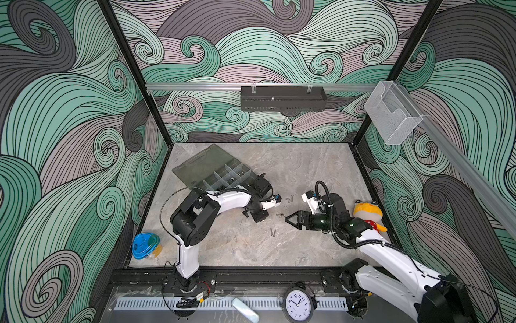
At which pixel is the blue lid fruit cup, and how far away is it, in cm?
(146, 245), 74.2 cm
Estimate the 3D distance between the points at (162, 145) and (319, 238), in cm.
101.4
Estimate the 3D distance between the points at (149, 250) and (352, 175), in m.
1.032
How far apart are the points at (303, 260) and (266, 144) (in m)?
0.679
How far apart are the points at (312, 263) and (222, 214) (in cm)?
44.5
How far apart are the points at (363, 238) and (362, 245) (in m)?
0.021
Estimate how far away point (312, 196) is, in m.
0.752
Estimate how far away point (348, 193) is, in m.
1.016
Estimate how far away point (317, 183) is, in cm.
70.9
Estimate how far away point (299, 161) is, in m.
1.145
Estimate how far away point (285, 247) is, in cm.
84.0
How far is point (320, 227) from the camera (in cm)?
69.3
